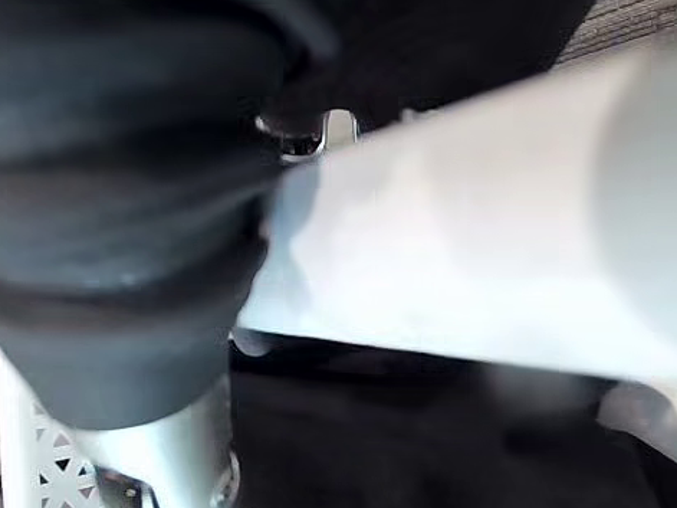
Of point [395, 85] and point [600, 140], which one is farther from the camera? Point [395, 85].
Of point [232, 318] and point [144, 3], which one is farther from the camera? Point [232, 318].
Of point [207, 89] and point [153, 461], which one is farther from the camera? Point [153, 461].
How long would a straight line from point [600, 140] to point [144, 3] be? 4.3 centimetres.
